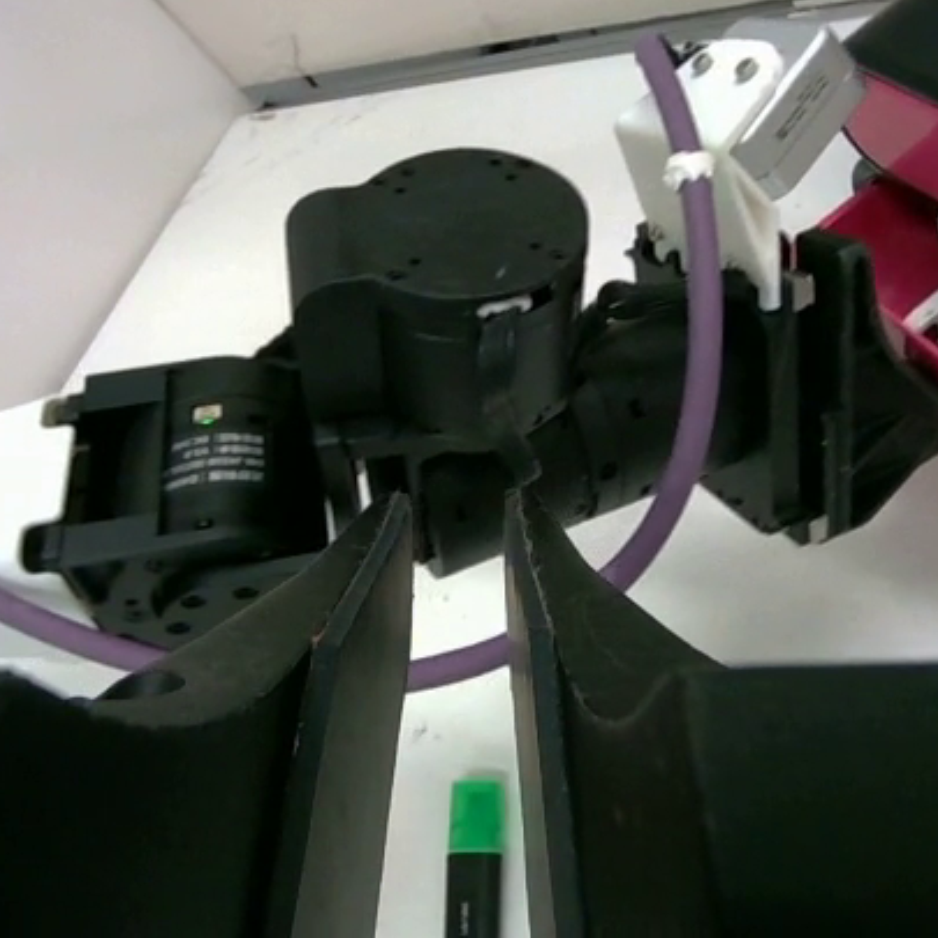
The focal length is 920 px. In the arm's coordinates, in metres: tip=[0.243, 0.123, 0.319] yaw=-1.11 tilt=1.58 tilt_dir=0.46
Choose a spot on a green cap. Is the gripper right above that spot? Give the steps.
Green cap: at (478, 800)
Going straight down, the gripper lands at: (693, 727)
Gap right in the image: about -0.158 m
Gap up in the image: about 0.050 m, after correcting for the viewing angle (in raw pixels, the point is below the landing spot)
Image right, in the arm's axes = (cos(yaw), sin(yaw)) = (cos(-1.11), sin(-1.11)) = (0.445, -0.896)
Image up, in the arm's axes = (-sin(yaw), cos(yaw)) = (0.896, 0.445)
Move = gap right * image right + gap up * image up = -0.158 * (0.445, -0.896) + 0.050 * (0.896, 0.445) = (-0.026, 0.164) m
New position = tip + move = (0.243, 0.123) + (-0.026, 0.164) = (0.217, 0.287) m
Distance to move = sqrt((-0.026)^2 + 0.164^2) = 0.166 m
Lined up (within 0.02 m)? 0.166 >= 0.02, so no
